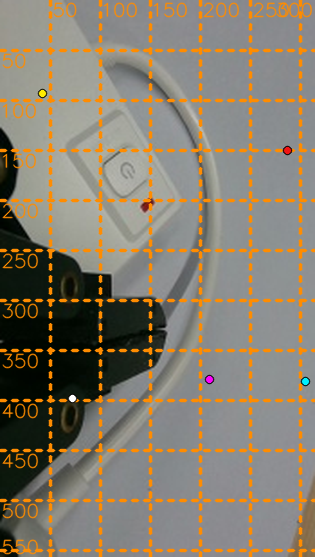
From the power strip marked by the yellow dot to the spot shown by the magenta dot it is 5.6 inches.
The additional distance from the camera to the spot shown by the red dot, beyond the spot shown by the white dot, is 7.0 inches.
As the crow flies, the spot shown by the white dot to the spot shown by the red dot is 9.0 inches.
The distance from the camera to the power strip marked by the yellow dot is 4.8 inches.
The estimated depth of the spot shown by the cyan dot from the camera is 9.7 inches.
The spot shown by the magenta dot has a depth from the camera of 7.6 inches.
